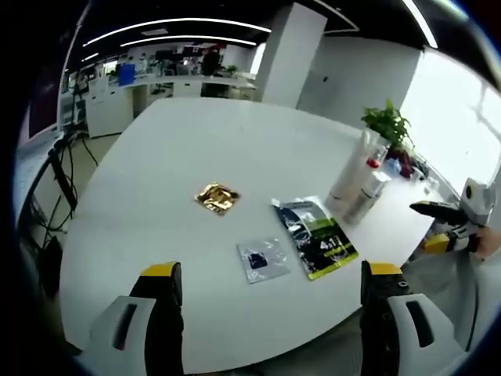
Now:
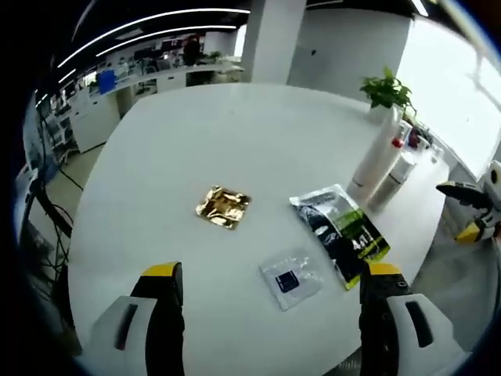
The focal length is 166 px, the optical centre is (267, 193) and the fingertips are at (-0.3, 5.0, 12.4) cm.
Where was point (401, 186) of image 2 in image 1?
[374, 201]
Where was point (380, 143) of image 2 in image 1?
[354, 162]
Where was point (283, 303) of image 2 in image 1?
[251, 277]
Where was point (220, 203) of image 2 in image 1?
[215, 195]
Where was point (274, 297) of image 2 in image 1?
[244, 270]
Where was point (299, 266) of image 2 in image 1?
[270, 252]
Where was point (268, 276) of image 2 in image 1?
[242, 254]
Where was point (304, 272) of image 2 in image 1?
[273, 257]
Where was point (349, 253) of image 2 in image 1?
[316, 250]
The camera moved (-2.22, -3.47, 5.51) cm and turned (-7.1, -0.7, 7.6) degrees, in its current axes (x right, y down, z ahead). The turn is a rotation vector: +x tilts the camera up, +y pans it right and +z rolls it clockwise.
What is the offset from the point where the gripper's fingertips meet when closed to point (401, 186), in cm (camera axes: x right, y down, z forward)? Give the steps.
In image 1: (374, 201)
Lens distortion: too large to triangulate
Estimated depth ≈ 21.4 cm
Right of the camera ≈ 22.7 cm
Down from the camera ≈ -1.2 cm
Offset = (right, down, depth) − fingertips = (22.7, -1.2, 21.4) − (-0.3, 5.0, 12.4) = (23.0, -6.2, 9.0) cm
Between the fingers? no
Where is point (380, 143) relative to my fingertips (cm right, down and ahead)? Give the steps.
In image 1: (354, 162)
Lens distortion: too large to triangulate
Estimated depth ≈ 20.1 cm
Right of the camera ≈ 17.1 cm
Down from the camera ≈ -7.5 cm
Offset = (right, down, depth) − fingertips = (17.1, -7.5, 20.1) − (-0.3, 5.0, 12.4) = (17.4, -12.5, 7.7) cm
Between the fingers? no
